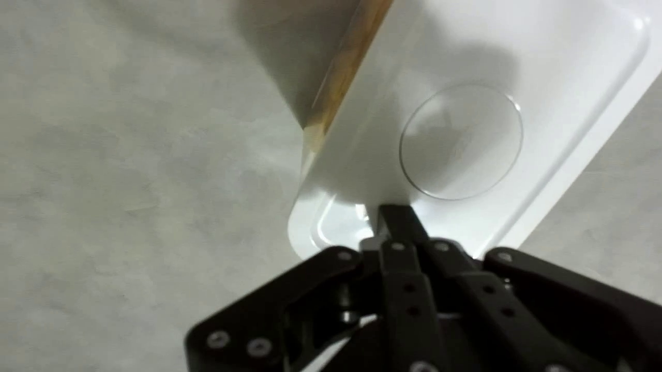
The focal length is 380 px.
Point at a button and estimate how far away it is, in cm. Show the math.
Location: (462, 142)
Edge pixels: (423, 192), (498, 92)
Size in pixels = √((498 − 423)² + (192 − 92)²) = 125 px
True size ≈ 5.0 cm
Distance = focal length × true size / size in pixels = 380 × 5.0 / 125 = 15.2 cm
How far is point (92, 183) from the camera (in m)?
0.331
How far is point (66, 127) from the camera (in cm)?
30.9
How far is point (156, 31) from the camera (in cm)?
28.1
